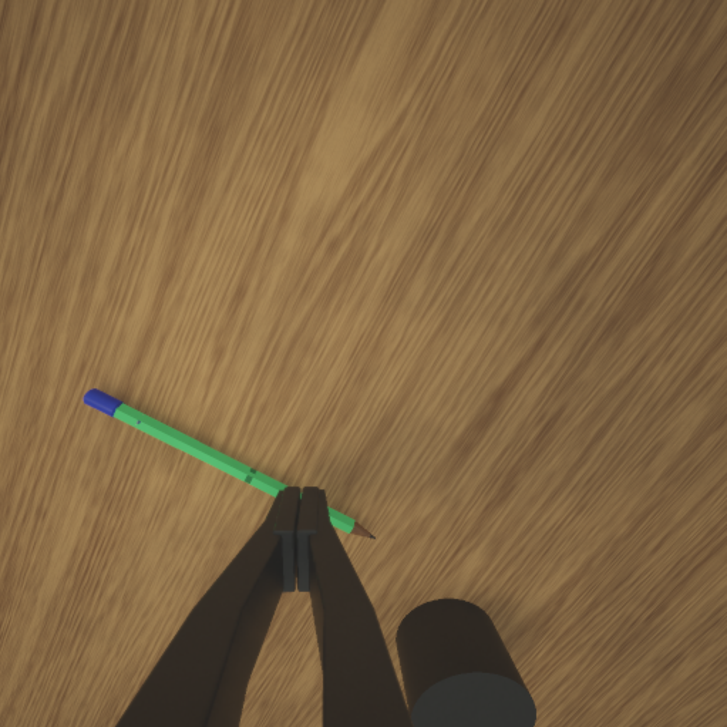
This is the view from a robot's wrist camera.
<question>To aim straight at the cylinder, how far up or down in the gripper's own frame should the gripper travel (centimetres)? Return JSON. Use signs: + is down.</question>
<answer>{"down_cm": 6.6}</answer>
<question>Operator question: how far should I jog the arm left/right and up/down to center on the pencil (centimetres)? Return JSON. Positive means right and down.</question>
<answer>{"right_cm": -4.3, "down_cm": -2.1}</answer>
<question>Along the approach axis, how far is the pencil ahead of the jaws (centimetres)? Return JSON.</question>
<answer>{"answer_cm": 1.3}</answer>
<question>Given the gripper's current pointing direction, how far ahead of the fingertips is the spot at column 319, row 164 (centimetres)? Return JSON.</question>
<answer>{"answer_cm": 1.7}</answer>
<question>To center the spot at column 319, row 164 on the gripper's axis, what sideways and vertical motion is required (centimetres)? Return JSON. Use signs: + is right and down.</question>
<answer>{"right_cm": 0.7, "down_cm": -13.3}</answer>
